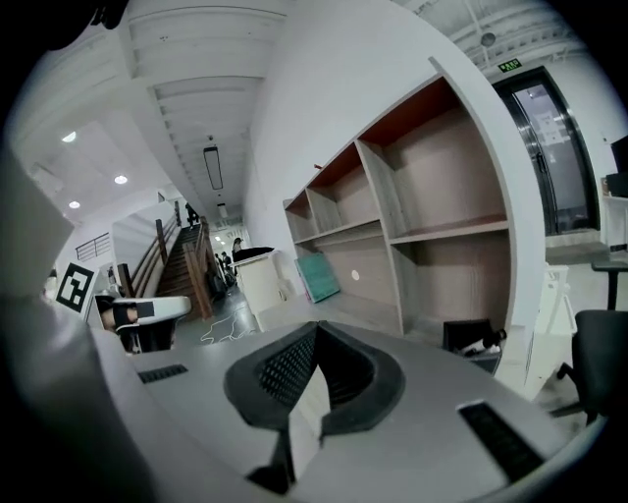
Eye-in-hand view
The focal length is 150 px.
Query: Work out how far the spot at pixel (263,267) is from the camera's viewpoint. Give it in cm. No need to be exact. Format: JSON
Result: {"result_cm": 120}
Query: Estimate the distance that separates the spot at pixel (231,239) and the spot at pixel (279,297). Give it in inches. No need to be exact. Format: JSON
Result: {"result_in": 140}
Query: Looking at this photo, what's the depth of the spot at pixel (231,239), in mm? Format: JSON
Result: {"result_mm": 3997}
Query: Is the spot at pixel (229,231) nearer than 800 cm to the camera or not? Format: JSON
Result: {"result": true}
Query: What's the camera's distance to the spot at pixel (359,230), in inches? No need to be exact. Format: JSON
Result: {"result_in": 22}
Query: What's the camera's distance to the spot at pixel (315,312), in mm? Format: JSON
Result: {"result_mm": 656}
